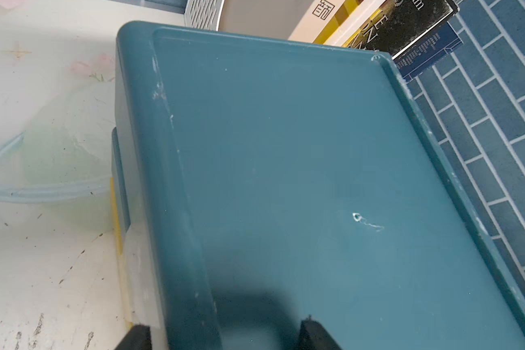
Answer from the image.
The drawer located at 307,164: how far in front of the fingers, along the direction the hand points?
5.3 centimetres

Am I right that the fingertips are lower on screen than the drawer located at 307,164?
yes

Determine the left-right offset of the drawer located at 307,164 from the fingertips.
right by 3.9 centimetres

